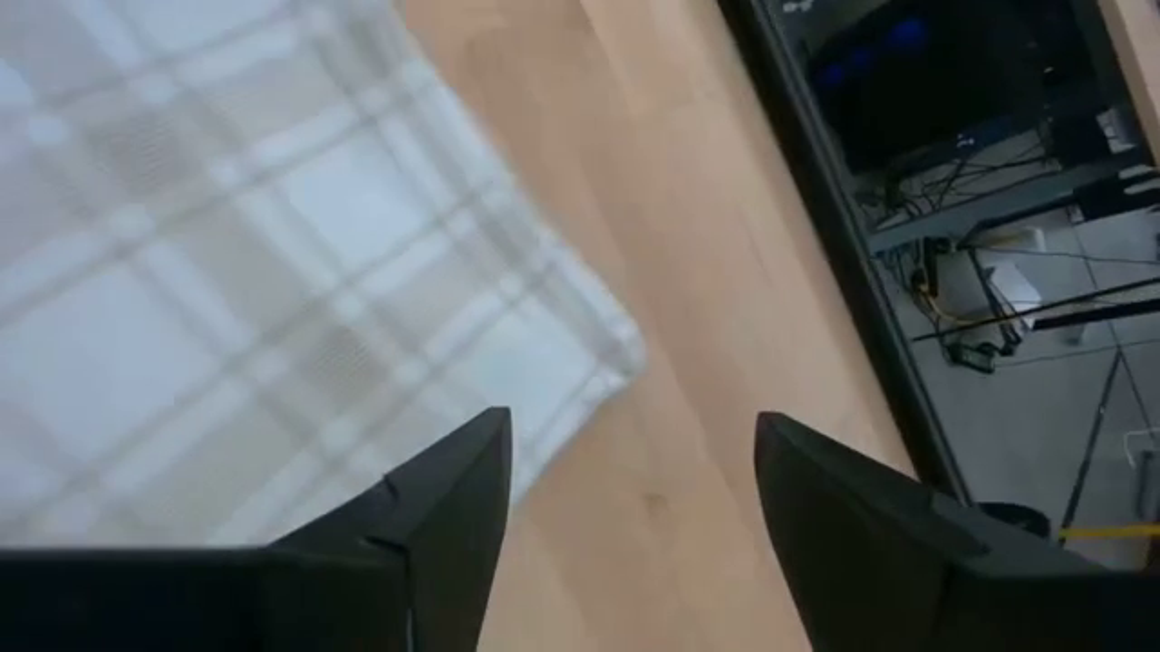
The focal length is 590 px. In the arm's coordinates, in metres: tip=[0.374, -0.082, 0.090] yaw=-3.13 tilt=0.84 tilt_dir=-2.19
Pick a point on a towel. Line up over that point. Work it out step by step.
Towel: at (296, 287)
Where the gripper would land: (446, 459)
Error right in the picture ~ -0.051 m
Error up in the picture ~ 0.048 m
Picture right, in the arm's axes = (cos(yaw), sin(yaw)) = (cos(-3.13), sin(-3.13)) = (-1.000, -0.012)
Picture up, in the arm's axes = (-sin(yaw), cos(yaw)) = (0.012, -1.000)
Move = error right * picture right + error up * picture up = -0.051 * (-1.000, -0.012) + 0.048 * (0.012, -1.000) = (0.052, -0.047) m
Target = tip + move = (0.374, -0.082) + (0.052, -0.047) = (0.426, -0.129) m
Length of the move = sqrt(0.052**2 + (-0.047)**2) = 0.070 m
Lined up to begin with (within 0.02 m)? 0.070 >= 0.02, so no
